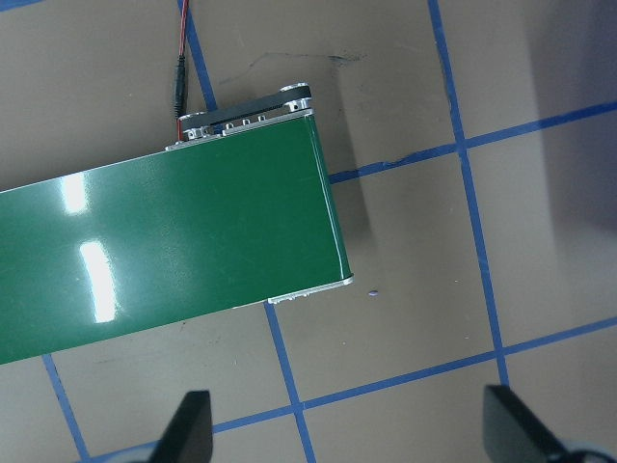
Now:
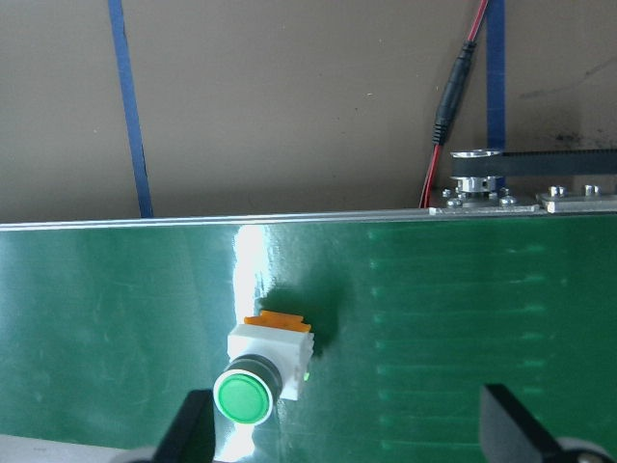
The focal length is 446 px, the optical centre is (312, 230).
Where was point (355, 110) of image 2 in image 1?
[123, 106]
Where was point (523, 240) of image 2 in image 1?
[217, 154]
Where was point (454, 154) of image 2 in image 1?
[180, 118]
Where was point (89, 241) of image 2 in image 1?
out of view
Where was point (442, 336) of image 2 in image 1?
[192, 220]
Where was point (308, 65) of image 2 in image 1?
[85, 82]
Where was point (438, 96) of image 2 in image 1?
[172, 90]
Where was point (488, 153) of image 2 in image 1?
[197, 114]
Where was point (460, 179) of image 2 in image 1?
[188, 131]
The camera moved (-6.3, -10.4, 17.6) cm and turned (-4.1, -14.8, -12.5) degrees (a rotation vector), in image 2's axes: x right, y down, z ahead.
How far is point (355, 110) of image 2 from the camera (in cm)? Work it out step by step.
Same point in image 1: (123, 106)
Lens distortion: small
Without the rotation = (123, 106) rotated by (4.1, 14.8, 12.5) degrees = (277, 55)
Parallax in x = 277 - 355 = -78 px
Pixels from centre = 277 - 312 = -35 px
Depth = (focal length × move right - pixels from centre × move ahead) / parallax = (446 × (-6.3) - (-35) × 17.6) / (-78) = (-2809.8 - (-616)) / (-78) = -2193.8 / (-78) = 28.1 cm
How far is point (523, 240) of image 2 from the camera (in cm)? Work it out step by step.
Same point in image 1: (217, 154)
Lens distortion: small
Without the rotation = (217, 154) rotated by (4.1, 14.8, 12.5) degrees = (354, 116)
Parallax in x = 354 - 523 = -169 px
Pixels from centre = 354 - 312 = 42 px
Depth = (focal length × move right - pixels from centre × move ahead) / parallax = (446 × (-6.3) - 42 × 17.6) / (-169) = (-2809.8 - 739.2) / (-169) = -3549 / (-169) = 21.0 cm
